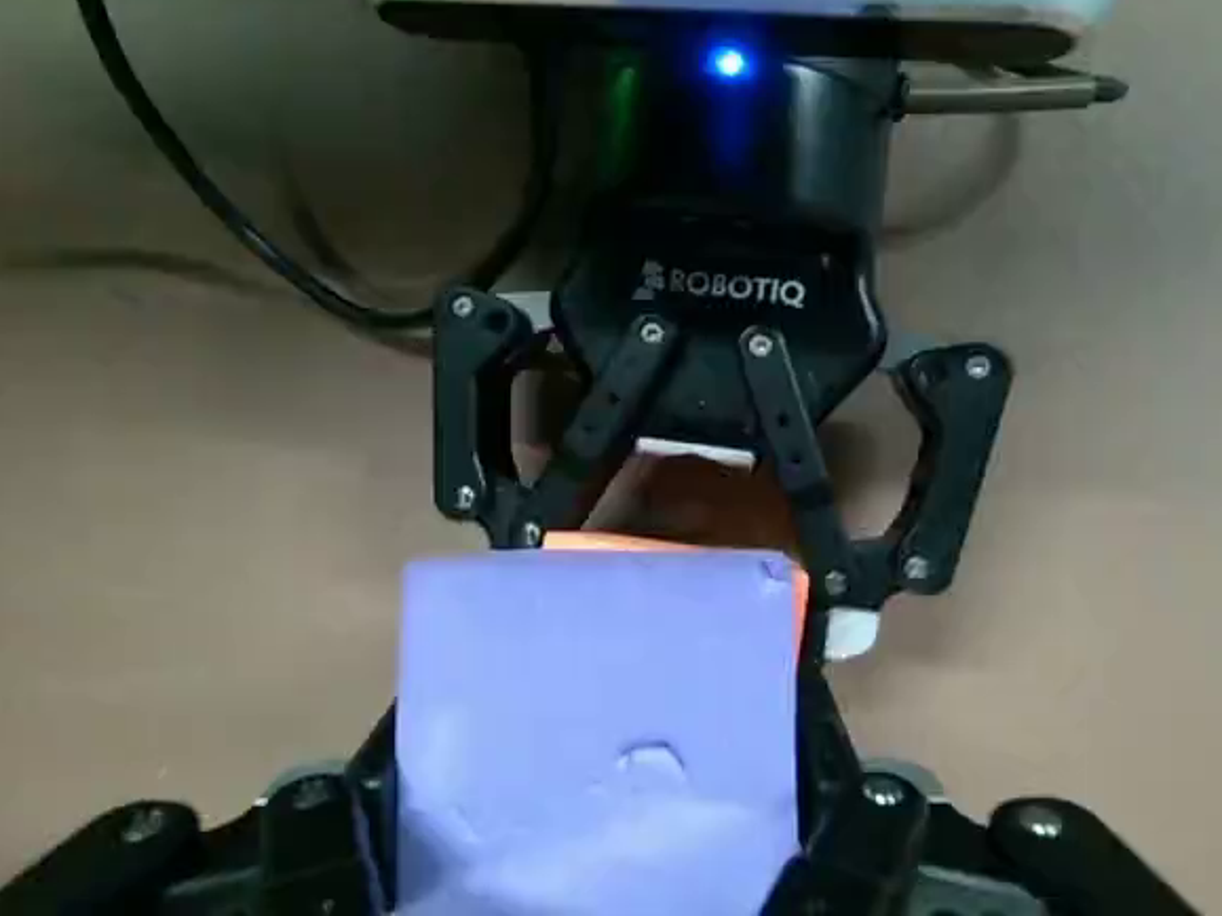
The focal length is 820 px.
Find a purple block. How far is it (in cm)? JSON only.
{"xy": [596, 703], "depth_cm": 12.0}
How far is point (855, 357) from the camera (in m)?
0.168
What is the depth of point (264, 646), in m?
0.259
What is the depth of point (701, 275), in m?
0.170
